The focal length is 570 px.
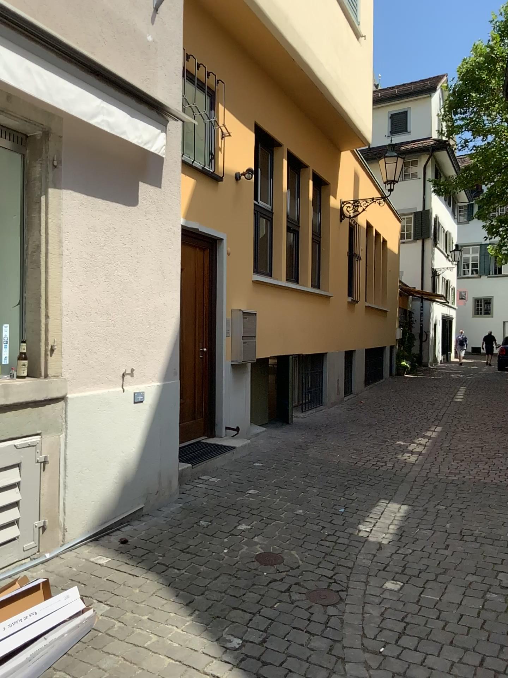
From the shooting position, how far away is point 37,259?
11.7 feet

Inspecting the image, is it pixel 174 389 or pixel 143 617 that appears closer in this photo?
pixel 143 617

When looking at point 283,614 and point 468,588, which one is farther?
point 468,588

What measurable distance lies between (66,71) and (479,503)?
176 inches

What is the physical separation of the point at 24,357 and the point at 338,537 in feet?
8.18

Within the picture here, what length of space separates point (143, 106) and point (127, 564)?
3.11 metres

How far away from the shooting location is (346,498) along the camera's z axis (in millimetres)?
4957

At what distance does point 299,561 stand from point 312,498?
129 cm

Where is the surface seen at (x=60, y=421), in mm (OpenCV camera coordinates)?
(-1226, 530, 3566)

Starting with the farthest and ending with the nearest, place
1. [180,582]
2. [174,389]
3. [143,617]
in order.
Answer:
[174,389]
[180,582]
[143,617]

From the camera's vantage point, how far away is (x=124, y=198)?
4.07 metres

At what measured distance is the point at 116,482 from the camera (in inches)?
160

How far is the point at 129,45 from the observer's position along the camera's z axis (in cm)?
409

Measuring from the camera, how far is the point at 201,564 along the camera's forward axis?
11.4ft

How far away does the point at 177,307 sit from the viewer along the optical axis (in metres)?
4.71

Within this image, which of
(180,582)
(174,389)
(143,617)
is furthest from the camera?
(174,389)

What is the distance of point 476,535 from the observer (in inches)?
161

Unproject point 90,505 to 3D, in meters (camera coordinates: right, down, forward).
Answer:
(-1.12, 1.14, 3.82)

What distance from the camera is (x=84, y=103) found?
3.43m

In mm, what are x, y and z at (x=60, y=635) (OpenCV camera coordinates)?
(-838, 1287, 2439)

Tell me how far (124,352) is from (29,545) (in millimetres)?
1417

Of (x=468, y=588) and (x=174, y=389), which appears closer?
(x=468, y=588)

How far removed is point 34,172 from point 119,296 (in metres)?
0.99
